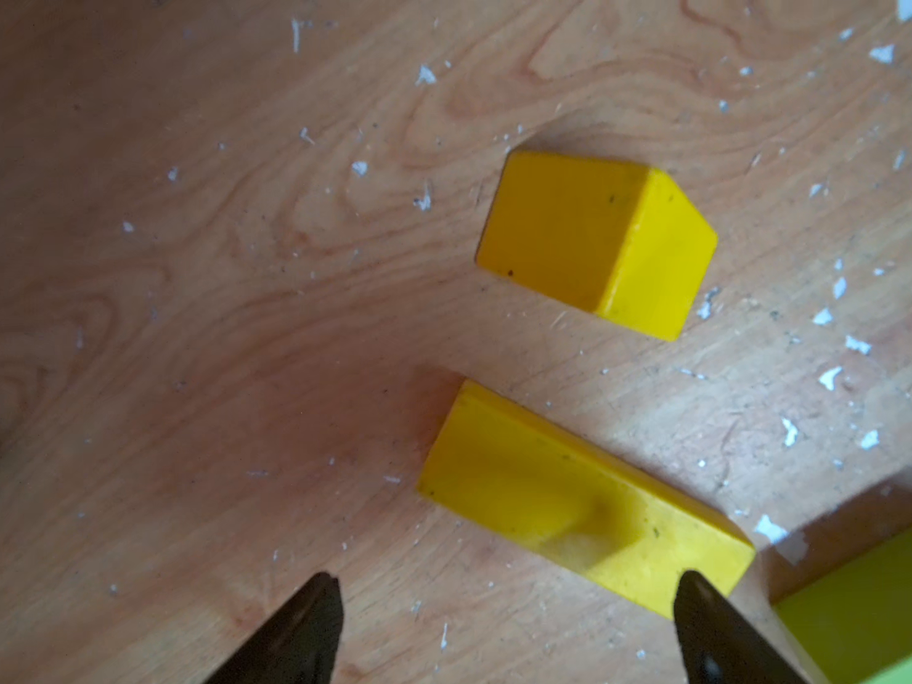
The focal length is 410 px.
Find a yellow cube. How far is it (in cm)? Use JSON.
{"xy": [598, 235], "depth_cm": 8.6}
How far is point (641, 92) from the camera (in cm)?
10.4
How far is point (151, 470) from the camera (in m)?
0.121
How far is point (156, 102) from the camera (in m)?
0.103
